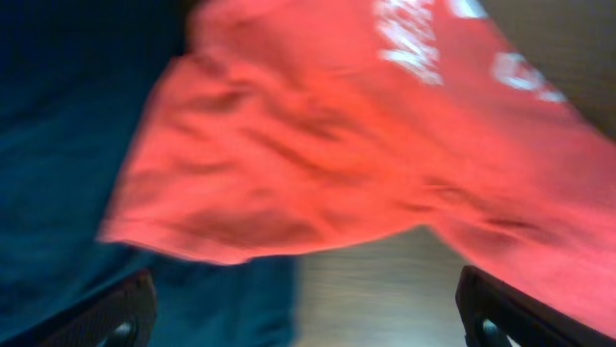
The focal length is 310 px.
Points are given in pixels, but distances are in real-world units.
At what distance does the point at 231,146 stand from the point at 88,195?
0.339 ft

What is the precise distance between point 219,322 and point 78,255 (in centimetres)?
10.7

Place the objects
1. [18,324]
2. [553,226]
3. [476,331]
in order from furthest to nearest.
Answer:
[553,226] > [18,324] > [476,331]

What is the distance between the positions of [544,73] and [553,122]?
0.169ft

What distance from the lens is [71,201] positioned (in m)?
0.21

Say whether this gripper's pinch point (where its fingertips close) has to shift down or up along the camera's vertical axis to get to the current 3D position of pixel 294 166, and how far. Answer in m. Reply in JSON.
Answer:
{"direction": "up", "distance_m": 0.039}

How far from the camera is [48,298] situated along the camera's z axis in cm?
20.9

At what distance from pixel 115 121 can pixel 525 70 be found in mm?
322

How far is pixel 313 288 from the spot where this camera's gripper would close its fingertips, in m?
0.16

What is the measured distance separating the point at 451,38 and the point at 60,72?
28.6cm

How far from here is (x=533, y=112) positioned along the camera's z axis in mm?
248

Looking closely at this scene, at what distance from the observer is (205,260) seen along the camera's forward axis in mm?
222

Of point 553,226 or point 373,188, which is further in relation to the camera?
point 553,226

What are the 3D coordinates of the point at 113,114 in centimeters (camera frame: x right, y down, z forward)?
(-13.4, -4.1, 21.3)

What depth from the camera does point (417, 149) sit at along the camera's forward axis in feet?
0.77

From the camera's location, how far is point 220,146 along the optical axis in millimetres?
219

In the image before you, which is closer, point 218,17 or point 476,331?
point 476,331

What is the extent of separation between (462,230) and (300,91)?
16.7cm

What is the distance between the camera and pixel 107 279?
21.3 centimetres

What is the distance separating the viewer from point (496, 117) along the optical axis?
0.789 ft

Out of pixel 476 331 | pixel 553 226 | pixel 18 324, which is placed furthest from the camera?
pixel 553 226

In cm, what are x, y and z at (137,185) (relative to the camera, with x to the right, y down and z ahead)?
(-11.9, 0.8, 21.5)

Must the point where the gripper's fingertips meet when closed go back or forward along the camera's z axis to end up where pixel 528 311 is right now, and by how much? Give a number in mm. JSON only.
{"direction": "back", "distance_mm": 29}

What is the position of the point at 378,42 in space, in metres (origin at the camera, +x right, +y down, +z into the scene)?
(0.052, -0.097, 0.230)

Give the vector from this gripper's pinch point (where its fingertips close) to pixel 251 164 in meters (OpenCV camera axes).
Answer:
(-0.040, -0.041, 0.128)

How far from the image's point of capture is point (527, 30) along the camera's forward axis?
27.1 cm

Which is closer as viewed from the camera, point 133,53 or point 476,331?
point 476,331
